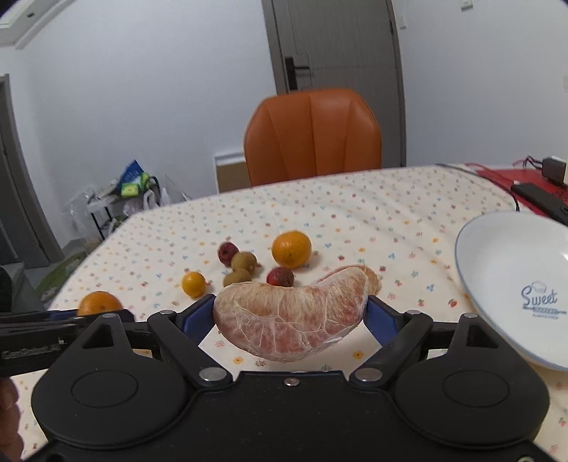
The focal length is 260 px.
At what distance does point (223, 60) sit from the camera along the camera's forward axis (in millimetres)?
1462

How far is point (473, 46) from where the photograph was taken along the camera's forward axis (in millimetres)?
726

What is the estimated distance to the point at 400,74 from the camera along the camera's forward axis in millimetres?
1510

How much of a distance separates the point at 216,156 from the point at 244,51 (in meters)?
0.790

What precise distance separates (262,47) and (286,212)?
1614mm

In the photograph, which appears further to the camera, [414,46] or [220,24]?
[220,24]

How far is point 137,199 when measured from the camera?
66.58 inches

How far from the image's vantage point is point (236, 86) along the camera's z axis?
1567mm

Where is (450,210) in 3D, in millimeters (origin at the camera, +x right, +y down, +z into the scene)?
(222, -34, 323)

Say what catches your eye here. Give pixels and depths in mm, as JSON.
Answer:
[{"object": "peeled pomelo segment", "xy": [291, 316], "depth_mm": 107}, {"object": "white bowl", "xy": [511, 277], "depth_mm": 190}]

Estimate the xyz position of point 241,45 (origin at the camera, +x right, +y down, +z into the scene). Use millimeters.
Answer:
(-340, -1260, 1418)

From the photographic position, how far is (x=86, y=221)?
1.850 m

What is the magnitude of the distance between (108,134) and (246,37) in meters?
1.288

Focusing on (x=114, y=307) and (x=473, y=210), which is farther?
(x=473, y=210)

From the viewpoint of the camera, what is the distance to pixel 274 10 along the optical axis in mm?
1279

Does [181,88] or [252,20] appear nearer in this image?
[252,20]

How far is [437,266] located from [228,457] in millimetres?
253

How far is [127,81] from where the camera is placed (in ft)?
4.715
